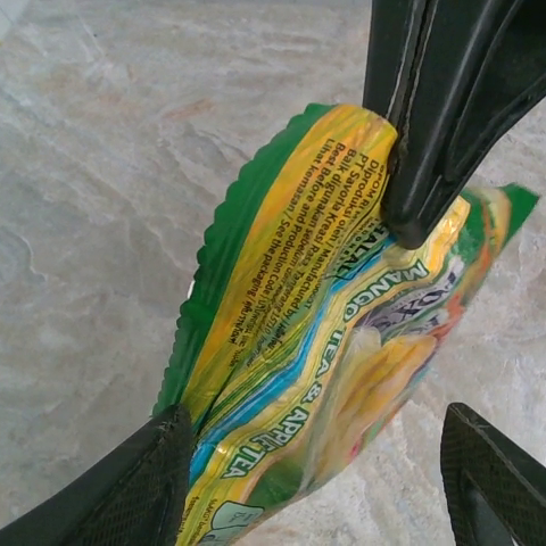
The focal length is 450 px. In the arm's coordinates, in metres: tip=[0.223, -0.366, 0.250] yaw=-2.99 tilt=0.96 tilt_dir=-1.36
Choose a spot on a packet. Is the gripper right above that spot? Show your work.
Packet: at (314, 323)
Where the gripper would land: (317, 428)
Error right in the image: about 0.002 m
Error up in the image: about 0.017 m
Image right, in the arm's axes = (cos(yaw), sin(yaw)) = (cos(-2.99), sin(-2.99)) = (-0.989, -0.151)
Image up, in the arm's axes = (-sin(yaw), cos(yaw)) = (0.151, -0.989)
Move = error right * image right + error up * image up = 0.002 * (-0.989, -0.151) + 0.017 * (0.151, -0.989) = (0.001, -0.017) m
New position = tip + move = (0.223, -0.366) + (0.001, -0.017) = (0.224, -0.383) m
Distance to move = sqrt(0.001^2 + (-0.017)^2) = 0.017 m
Lined up (within 0.02 m)? 0.017 < 0.02, so yes
